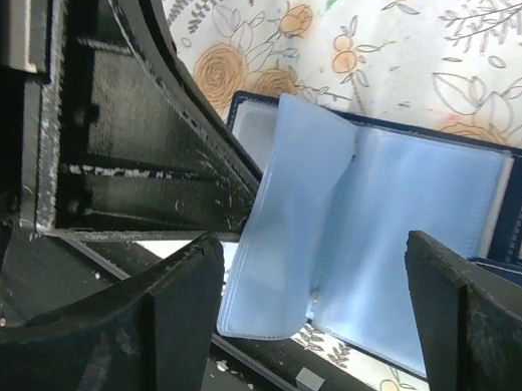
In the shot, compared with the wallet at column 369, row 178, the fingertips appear lower.
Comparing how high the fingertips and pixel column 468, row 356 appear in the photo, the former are higher.
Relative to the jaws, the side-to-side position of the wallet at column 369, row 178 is 2.4 cm right.
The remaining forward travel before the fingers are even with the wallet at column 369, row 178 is 4.4 cm.
